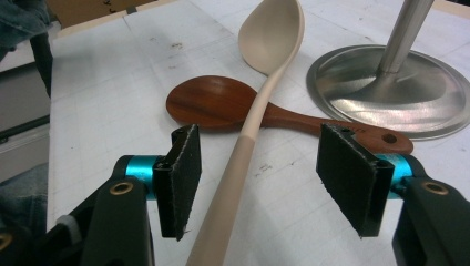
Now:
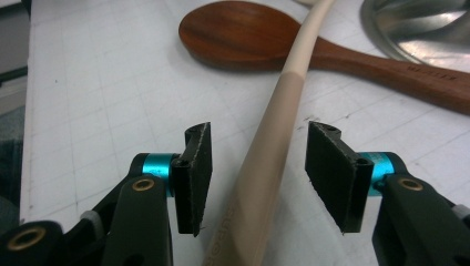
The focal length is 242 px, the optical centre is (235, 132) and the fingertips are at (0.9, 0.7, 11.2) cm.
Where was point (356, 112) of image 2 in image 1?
[299, 160]
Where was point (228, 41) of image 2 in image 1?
[204, 109]
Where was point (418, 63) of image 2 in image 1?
[343, 119]
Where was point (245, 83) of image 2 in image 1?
[217, 142]
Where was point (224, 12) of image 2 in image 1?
[201, 85]
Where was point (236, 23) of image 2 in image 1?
[210, 94]
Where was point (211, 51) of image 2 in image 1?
[189, 118]
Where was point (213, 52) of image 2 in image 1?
[191, 119]
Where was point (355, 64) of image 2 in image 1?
[296, 123]
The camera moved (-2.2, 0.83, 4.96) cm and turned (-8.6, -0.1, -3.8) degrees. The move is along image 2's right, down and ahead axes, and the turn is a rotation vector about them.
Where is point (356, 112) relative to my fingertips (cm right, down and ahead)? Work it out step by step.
Same point in image 1: (299, 160)
Lens distortion: small
Corrected for the turn = (299, 160) rotated by (8.6, 0.1, 3.8) degrees = (298, 128)
Parallax in x = 298 - 356 = -58 px
Pixels from centre = 298 - 235 = 63 px
Depth = (focal length · move right - pixels from centre · move ahead) / parallax = (242 · (-2.2) - 63 · 4.96) / (-58) = (-532.4 - 312.48) / (-58) = -844.88 / (-58) = 14.6 cm
Right of the camera = (x - centre x) · depth / focal length = (356 - 235) · 14.6 / 242 = 7.3 cm
Down from the camera = (y - centre y) · depth / focal length = (112 - 132) · 14.6 / 242 = -1.2 cm
From the fingertips = (right, down, depth) - fingertips = (7.3, -1.2, 14.6) - (0.9, 0.7, 11.2) = (6.4, -1.9, 3.4) cm
Between the fingers? no
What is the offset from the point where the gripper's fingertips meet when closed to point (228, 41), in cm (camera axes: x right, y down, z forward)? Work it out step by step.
Same point in image 1: (204, 109)
Lens distortion: small
Corrected for the turn = (204, 109) rotated by (8.6, 0.1, 3.8) degrees = (206, 69)
Parallax in y = 69 - 41 = 28 px
Pixels from centre = 69 - 132 = -63 px
Depth = (focal length · move down - pixels from centre · move ahead) / parallax = (242 · 0.83 - (-63) · 4.96) / 28 = (200.86 - (-312.48)) / 28 = 513.34 / 28 = 18.3 cm
Right of the camera = (x - centre x) · depth / focal length = (228 - 235) · 18.3 / 242 = -0.5 cm
Down from the camera = (y - centre y) · depth / focal length = (41 - 132) · 18.3 / 242 = -6.9 cm
From the fingertips = (right, down, depth) - fingertips = (-0.5, -6.9, 18.3) - (0.9, 0.7, 11.2) = (-1.4, -7.6, 7.1) cm
Between the fingers? no
